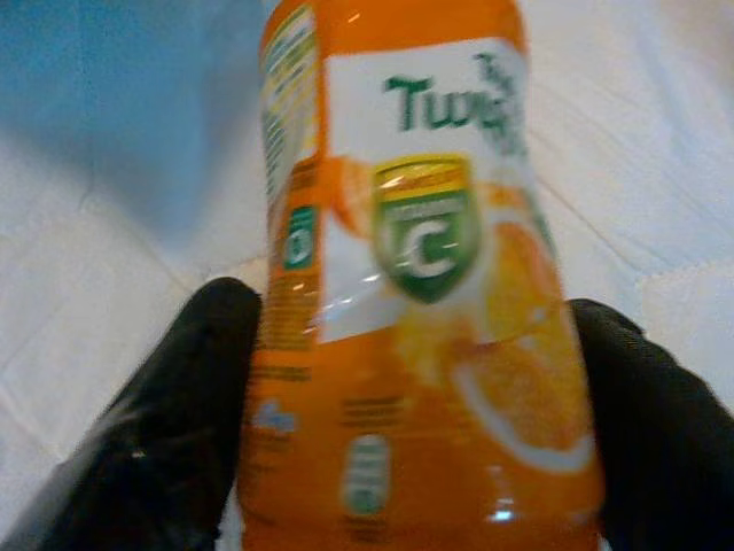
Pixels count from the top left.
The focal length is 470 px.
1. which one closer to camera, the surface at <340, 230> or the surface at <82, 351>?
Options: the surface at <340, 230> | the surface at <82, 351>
the surface at <340, 230>
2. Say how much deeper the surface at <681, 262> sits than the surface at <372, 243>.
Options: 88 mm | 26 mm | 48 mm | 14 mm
48 mm
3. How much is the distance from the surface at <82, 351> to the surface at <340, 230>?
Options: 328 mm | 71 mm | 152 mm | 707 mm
71 mm
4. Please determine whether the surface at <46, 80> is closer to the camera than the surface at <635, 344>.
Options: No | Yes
No
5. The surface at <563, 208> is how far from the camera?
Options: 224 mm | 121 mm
121 mm
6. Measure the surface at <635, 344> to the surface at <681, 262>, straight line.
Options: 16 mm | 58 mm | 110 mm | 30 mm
58 mm
